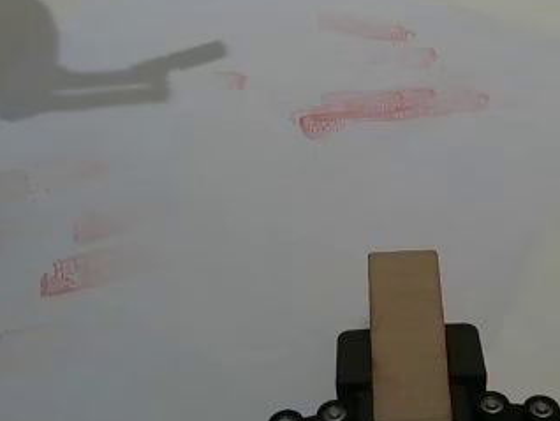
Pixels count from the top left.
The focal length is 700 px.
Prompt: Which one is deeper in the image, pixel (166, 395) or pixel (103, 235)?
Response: Pixel (103, 235), by depth.

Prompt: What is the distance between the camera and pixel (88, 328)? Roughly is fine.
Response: 235 millimetres or so.

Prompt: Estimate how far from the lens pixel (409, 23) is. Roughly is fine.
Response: Somewhere near 284 millimetres.

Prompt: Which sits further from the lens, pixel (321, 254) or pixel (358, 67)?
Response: Looks like pixel (358, 67).

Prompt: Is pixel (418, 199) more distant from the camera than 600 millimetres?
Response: Nope.

